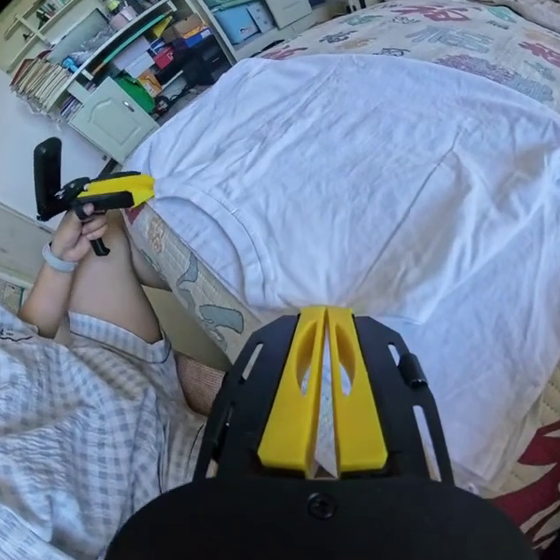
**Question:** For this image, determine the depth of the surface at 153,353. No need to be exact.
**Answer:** 40 cm

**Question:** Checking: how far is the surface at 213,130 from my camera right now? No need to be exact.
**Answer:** 35 cm

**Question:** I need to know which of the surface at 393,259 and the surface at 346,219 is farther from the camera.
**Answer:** the surface at 346,219

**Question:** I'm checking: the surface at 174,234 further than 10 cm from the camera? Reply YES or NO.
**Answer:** YES

